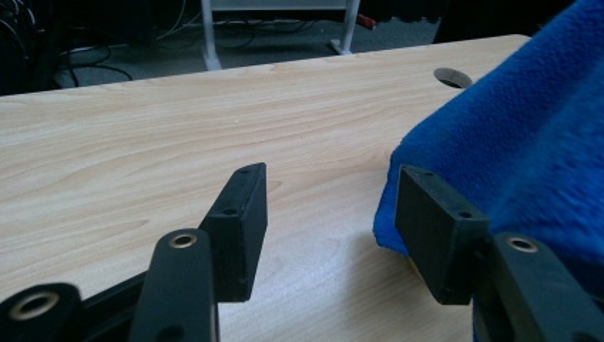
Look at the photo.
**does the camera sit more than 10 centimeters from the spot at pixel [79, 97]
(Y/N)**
Y.

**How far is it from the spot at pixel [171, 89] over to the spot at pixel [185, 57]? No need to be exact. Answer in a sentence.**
The 3D distance between the spot at pixel [171, 89] and the spot at pixel [185, 57] comes to 138 centimeters.

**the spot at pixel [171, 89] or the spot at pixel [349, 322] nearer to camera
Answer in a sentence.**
In this photo, of the spot at pixel [171, 89] and the spot at pixel [349, 322], the one closer to the camera is the spot at pixel [349, 322].

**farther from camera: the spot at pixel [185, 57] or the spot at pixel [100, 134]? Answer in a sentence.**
In terms of distance to the camera, between the spot at pixel [185, 57] and the spot at pixel [100, 134] the larger belongs to the spot at pixel [185, 57].

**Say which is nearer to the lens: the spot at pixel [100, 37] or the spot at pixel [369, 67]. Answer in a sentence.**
When the spot at pixel [100, 37] and the spot at pixel [369, 67] are compared by distance to the camera, the closer is the spot at pixel [369, 67].

